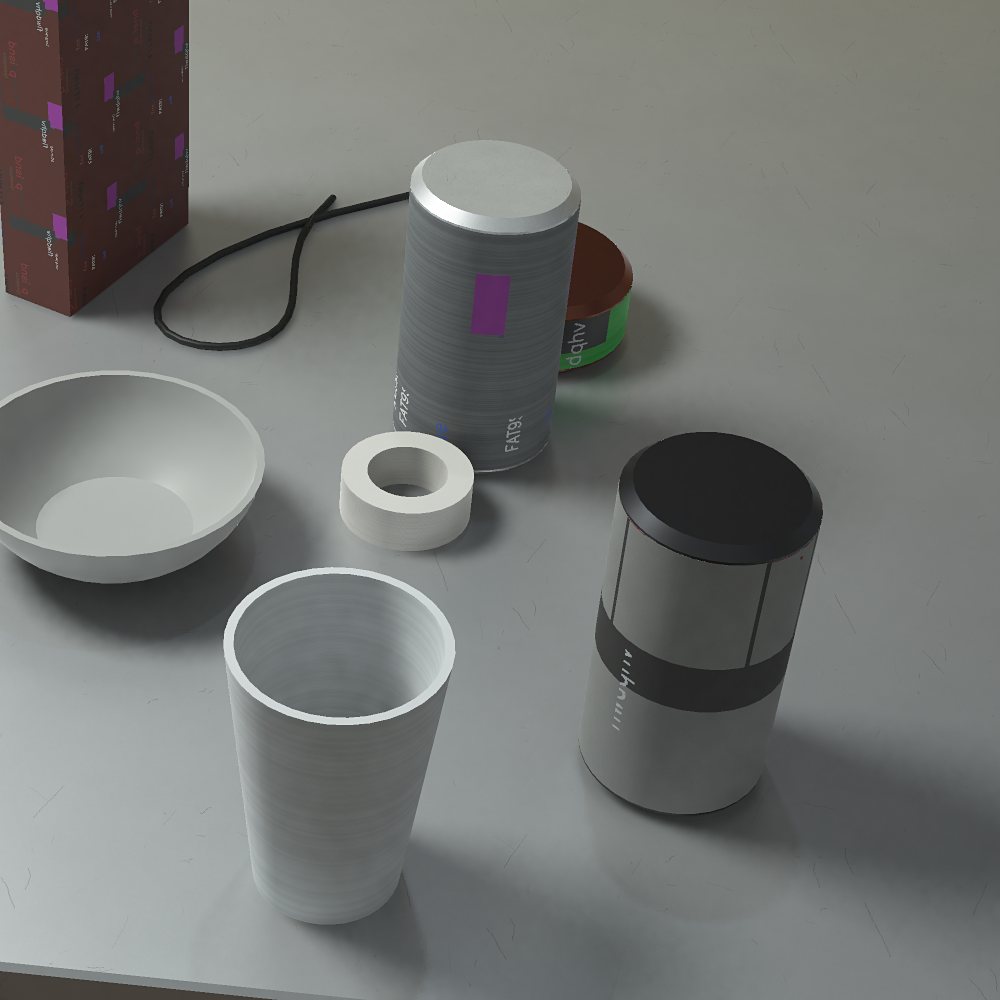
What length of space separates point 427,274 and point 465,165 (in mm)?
45

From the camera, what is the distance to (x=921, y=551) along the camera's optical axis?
34.23 inches

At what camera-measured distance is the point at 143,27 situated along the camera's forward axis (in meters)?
0.913

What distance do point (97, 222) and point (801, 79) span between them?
434mm

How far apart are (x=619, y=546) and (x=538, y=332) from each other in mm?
172

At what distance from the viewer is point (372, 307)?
97.0cm

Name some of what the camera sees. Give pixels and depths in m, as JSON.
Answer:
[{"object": "can", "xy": [696, 620], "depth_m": 0.683}, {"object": "bowl", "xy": [122, 474], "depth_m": 0.854}]

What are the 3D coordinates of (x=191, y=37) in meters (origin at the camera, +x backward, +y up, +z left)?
(-1.155, 0.248, 0.165)

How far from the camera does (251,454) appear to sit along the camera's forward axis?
0.826 meters

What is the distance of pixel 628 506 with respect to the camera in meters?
0.683

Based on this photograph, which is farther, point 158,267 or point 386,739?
point 158,267

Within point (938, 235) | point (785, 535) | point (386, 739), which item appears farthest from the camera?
point (938, 235)

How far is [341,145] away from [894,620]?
405 millimetres

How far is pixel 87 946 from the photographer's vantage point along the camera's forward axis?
0.677 metres

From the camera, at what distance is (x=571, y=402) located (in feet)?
3.042

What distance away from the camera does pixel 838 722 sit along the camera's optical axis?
0.787 m

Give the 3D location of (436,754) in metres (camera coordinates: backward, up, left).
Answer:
(-0.756, -0.089, 0.022)

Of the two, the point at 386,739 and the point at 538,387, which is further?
the point at 538,387
